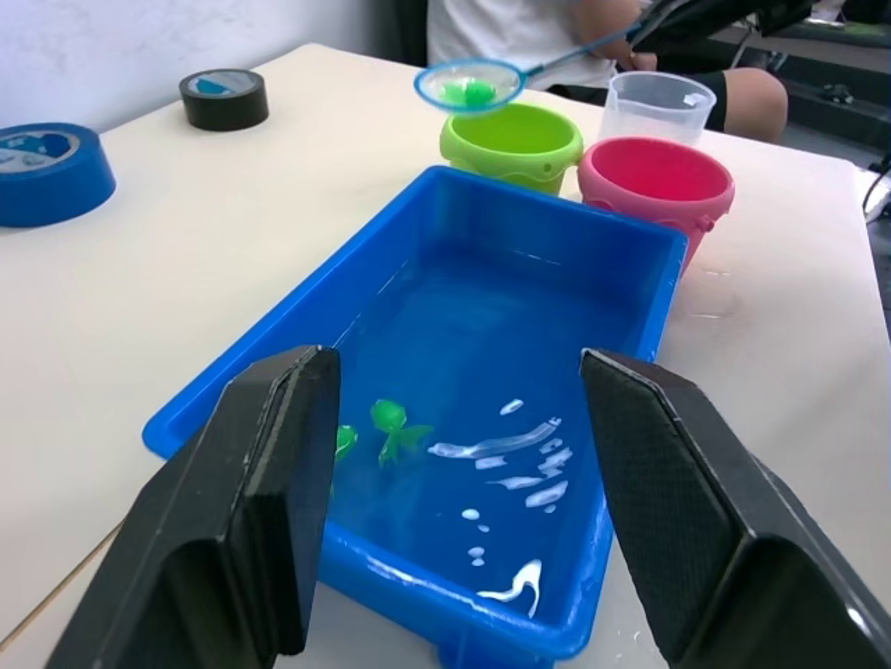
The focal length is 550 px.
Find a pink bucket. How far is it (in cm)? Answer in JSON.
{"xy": [663, 181], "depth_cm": 41.2}
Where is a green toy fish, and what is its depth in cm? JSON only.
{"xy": [387, 414], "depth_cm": 28.6}
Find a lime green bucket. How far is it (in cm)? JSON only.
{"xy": [511, 156], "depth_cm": 40.1}
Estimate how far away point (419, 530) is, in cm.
24.6
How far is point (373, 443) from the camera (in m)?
0.278
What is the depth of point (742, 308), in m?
0.402
